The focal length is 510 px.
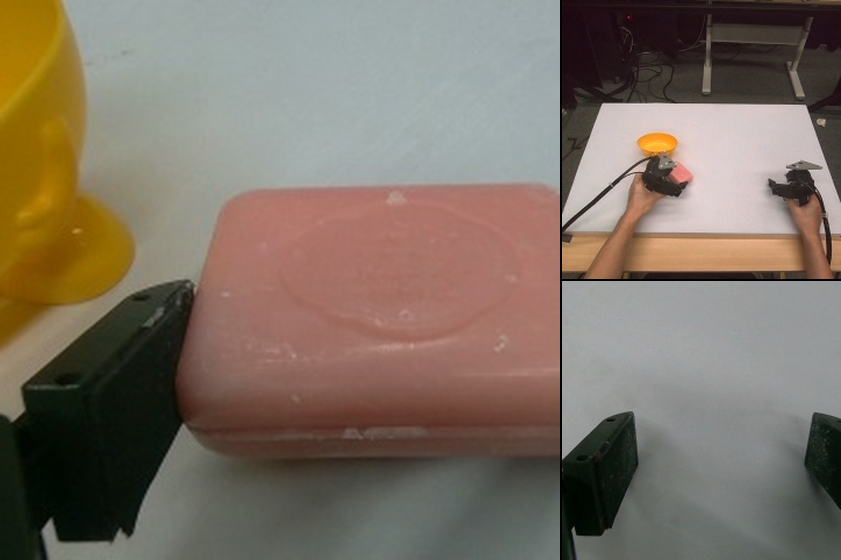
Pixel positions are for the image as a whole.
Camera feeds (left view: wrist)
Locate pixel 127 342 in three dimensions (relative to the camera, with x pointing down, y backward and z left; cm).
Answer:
(0.9, -7.5, 2.1)

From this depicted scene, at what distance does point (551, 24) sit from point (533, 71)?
0.024 metres

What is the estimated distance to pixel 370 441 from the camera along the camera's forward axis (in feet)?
0.254

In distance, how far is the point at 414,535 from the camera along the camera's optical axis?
9.8 centimetres

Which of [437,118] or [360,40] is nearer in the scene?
[437,118]

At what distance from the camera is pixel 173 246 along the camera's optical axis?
0.474ft

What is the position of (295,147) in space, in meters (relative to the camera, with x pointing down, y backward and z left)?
(-0.040, -0.153, -0.005)

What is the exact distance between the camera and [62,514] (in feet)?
0.230

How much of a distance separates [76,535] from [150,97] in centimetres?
14.3

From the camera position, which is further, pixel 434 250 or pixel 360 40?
pixel 360 40

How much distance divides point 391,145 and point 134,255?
79mm

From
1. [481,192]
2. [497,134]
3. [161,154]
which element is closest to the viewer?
[481,192]

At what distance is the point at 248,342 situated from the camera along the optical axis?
0.266 ft

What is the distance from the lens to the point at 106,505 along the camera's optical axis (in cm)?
6.9

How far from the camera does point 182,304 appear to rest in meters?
0.088

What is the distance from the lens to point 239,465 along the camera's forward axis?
113 millimetres

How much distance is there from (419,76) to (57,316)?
12.7 cm
